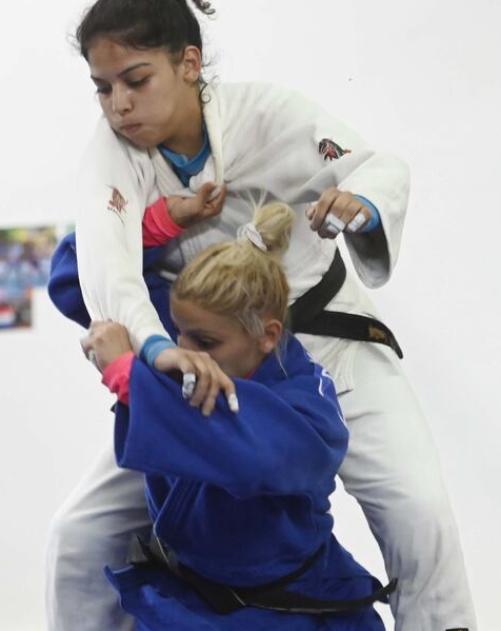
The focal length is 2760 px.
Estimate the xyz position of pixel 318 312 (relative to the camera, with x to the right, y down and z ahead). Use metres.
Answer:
(0.13, -0.01, 5.12)

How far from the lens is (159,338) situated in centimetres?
431

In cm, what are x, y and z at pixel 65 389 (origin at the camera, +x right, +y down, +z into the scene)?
(-96, 38, 1439)

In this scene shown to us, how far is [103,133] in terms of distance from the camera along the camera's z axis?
5.16 meters

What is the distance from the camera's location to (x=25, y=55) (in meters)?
14.9

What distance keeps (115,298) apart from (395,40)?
8.71 metres

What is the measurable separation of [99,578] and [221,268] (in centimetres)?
102

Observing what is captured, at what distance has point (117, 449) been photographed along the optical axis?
4140 millimetres

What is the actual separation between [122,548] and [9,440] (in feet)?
31.1

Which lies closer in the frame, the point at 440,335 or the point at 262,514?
the point at 262,514

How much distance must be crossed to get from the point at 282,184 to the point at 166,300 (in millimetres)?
310

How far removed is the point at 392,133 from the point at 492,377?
1336 millimetres

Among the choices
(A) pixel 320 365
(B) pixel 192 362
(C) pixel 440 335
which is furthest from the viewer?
(C) pixel 440 335

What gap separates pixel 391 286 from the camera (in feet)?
42.3

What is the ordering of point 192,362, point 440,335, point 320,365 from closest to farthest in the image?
point 192,362 → point 320,365 → point 440,335

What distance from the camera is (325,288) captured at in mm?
5172

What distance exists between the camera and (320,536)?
467cm

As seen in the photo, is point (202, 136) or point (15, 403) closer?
point (202, 136)

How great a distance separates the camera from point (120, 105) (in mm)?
4930

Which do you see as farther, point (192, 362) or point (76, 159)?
point (76, 159)

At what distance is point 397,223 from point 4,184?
10.3 meters

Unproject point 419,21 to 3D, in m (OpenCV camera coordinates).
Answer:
(0.79, -1.38, 13.01)

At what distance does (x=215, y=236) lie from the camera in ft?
17.1
